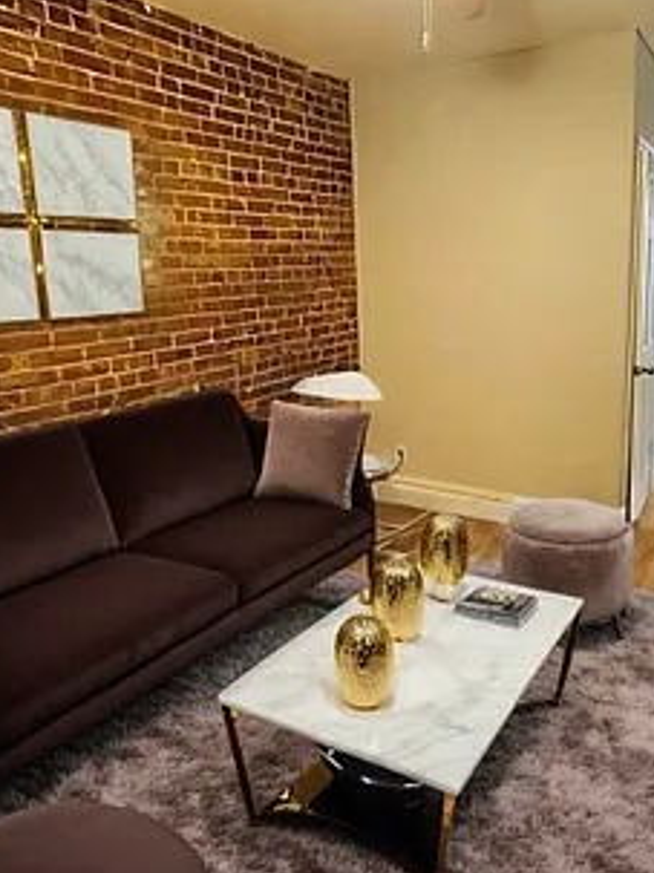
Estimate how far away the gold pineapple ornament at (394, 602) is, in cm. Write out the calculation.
Edge pixels: (403, 552), (397, 643)
Physical span ≈ 25.2 cm
Apparent span = √((403 - 397)² + (643 - 552)²) = 91 px
Focal length ≈ 690 px
Distance from the camera = focal length × physical span / apparent span = 690 × 25.2 / 91 = 191.1 cm
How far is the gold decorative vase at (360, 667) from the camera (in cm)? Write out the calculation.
Edge pixels: (364, 611), (364, 711)
Physical span ≈ 23.7 cm
Apparent span = 711 - 611 = 100 px
Distance from the camera = focal length × physical span / apparent span = 690 × 23.7 / 100 = 163.5 cm
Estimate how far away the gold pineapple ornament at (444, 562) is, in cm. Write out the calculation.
Edge pixels: (444, 513), (444, 601)
Physical span ≈ 27.9 cm
Apparent span = 601 - 513 = 88 px
Distance from the camera = focal length × physical span / apparent span = 690 × 27.9 / 88 = 218.8 cm
